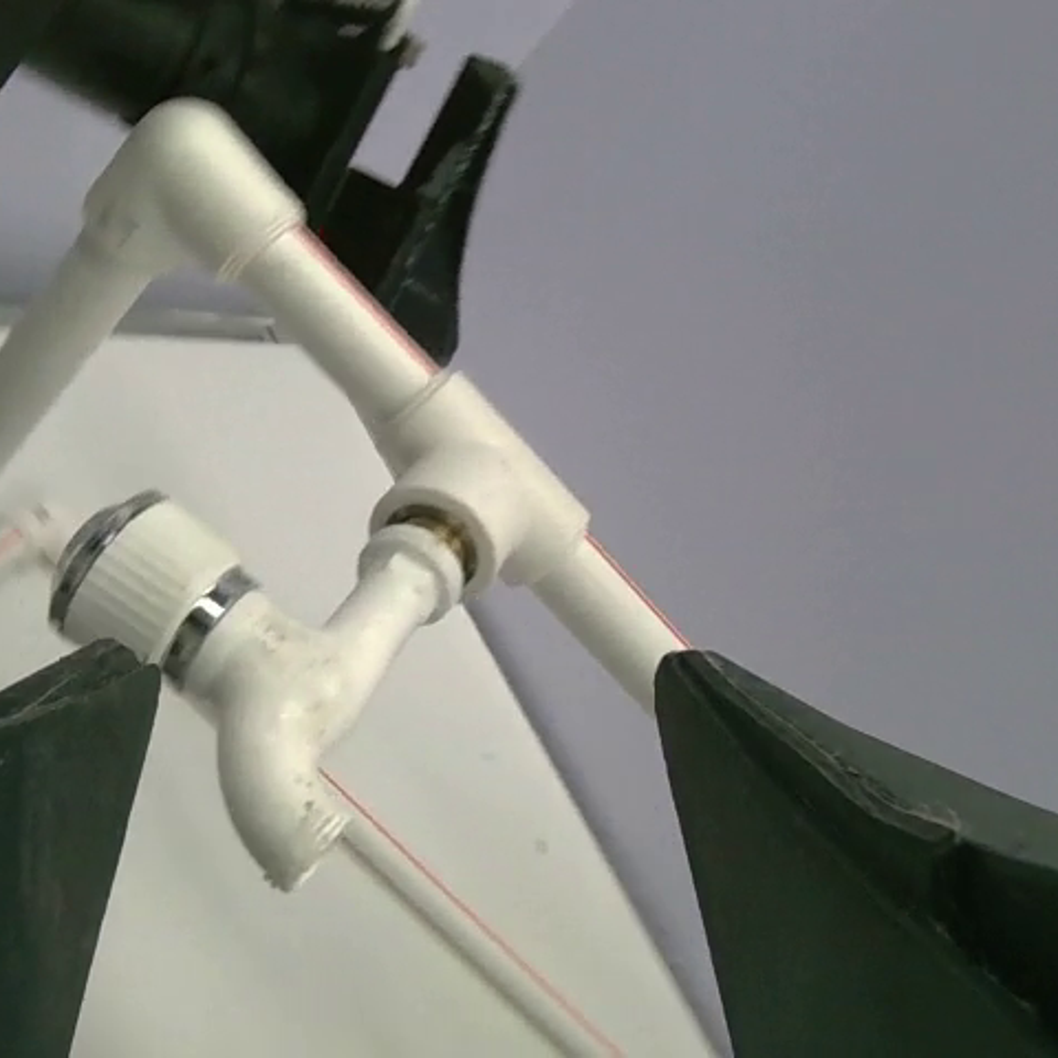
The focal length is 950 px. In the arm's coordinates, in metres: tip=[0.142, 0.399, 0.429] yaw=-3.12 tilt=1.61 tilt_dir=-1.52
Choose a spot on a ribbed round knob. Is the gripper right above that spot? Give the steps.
Ribbed round knob: at (133, 569)
Where the gripper would land: left of the picture
Gap right in the picture: about -0.025 m (as if seen from straight overhead; perspective puts the point's pixel right of the landing spot)
Gap up in the picture: about 0.039 m
Picture right, in the arm's axes = (cos(yaw), sin(yaw)) = (cos(-3.12), sin(-3.12)) = (-1.000, -0.022)
Picture up, in the arm's axes = (-sin(yaw), cos(yaw)) = (0.022, -1.000)
Move = gap right * picture right + gap up * picture up = -0.025 * (-1.000, -0.022) + 0.039 * (0.022, -1.000) = (0.026, -0.038) m
Target = tip + move = (0.142, 0.399) + (0.026, -0.038) = (0.168, 0.361) m
Length of the move = sqrt(0.026^2 + (-0.038)^2) = 0.046 m
Lined up (within 0.02 m)? 0.046 >= 0.02, so no
